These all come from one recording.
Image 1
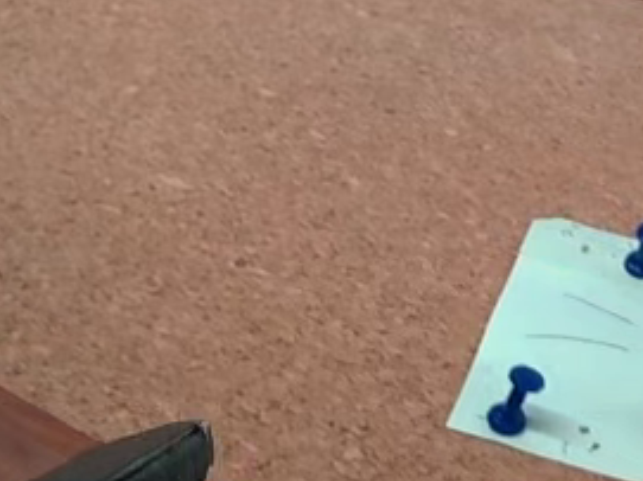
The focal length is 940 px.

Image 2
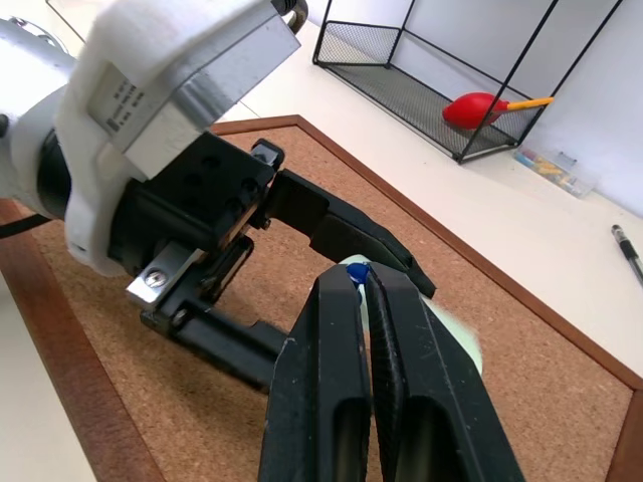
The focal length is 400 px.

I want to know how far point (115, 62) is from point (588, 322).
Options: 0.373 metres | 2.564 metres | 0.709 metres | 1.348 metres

0.373 metres

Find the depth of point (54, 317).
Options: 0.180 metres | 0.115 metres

0.180 metres

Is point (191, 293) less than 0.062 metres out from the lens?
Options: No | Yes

No

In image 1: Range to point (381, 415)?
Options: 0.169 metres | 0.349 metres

0.169 metres

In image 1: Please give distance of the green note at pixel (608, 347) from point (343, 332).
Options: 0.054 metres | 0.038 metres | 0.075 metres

0.054 metres

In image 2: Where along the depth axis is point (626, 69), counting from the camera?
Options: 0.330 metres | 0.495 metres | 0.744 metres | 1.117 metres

0.495 metres

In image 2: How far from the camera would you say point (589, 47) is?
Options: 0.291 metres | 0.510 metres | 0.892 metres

0.510 metres

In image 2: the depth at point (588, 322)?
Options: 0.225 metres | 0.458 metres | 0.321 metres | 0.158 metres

0.321 metres

